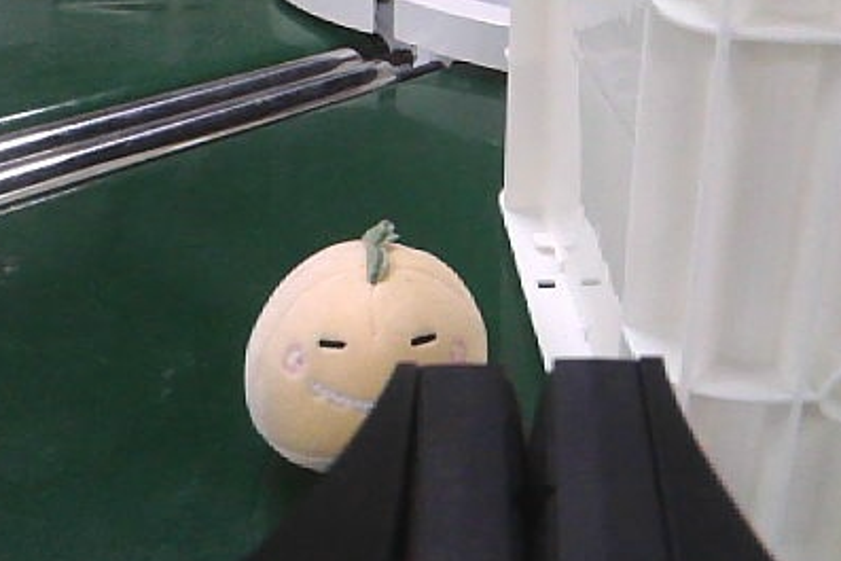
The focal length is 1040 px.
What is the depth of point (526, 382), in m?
0.398
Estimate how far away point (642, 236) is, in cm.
26.2
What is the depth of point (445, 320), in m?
0.337
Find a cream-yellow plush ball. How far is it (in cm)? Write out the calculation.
Location: (365, 308)
Endpoints: (248, 409), (452, 271)
Size in the image = √((452 - 248)² + (409 - 271)²) = 246 px
Real size ≈ 7.8 cm
Depth = focal length · real size / size in the image = 1040 · 7.8 / 246 = 33.0 cm
